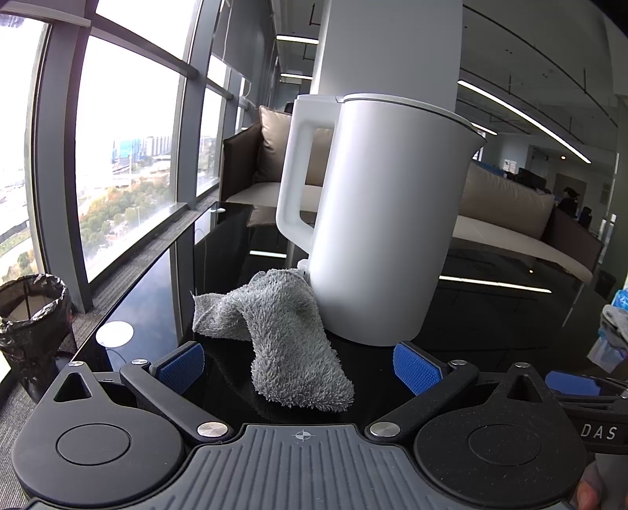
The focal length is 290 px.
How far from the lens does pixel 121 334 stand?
22.7 cm

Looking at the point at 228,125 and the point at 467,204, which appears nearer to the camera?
the point at 467,204

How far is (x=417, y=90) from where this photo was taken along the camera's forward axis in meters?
1.821

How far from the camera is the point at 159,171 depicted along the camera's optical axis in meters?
1.765

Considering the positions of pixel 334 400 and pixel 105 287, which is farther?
pixel 105 287

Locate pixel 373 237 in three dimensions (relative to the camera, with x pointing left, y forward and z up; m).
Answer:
(-0.054, 0.231, 0.029)

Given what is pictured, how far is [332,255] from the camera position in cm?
25.9

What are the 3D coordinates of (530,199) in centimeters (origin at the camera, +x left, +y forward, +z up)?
(-150.1, 148.3, 49.4)

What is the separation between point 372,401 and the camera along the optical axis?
8.17 inches

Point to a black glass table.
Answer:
(165,283)

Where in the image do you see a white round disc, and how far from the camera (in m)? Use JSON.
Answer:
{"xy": [115, 334], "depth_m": 0.226}

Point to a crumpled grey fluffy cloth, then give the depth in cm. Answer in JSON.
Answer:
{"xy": [283, 334], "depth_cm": 20.2}

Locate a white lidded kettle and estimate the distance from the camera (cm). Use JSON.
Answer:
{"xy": [376, 219], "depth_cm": 22.6}

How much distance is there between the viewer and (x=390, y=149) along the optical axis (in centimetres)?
20.2

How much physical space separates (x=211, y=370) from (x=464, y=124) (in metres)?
0.285

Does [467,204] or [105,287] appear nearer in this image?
[105,287]

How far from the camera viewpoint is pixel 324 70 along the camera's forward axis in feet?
5.537

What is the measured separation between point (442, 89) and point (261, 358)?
252.0 cm

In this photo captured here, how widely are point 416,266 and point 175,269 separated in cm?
29.1

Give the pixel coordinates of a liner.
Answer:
[31,314]

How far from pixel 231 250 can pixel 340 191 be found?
249 mm

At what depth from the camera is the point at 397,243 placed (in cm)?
22.9
